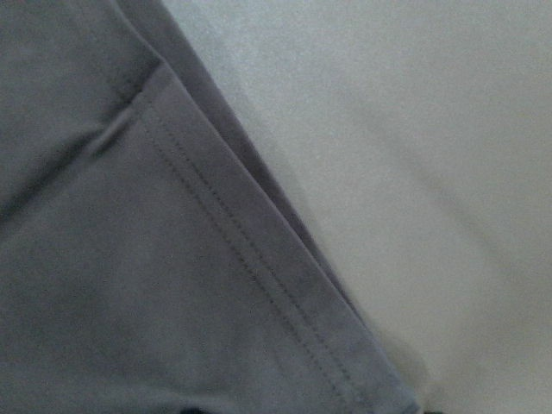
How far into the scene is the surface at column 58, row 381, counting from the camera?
14.5 cm.

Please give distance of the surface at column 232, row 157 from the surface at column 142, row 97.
4.2 cm.

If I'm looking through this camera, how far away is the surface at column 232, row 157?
15.1 cm.

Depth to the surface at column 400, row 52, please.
15.3 cm.

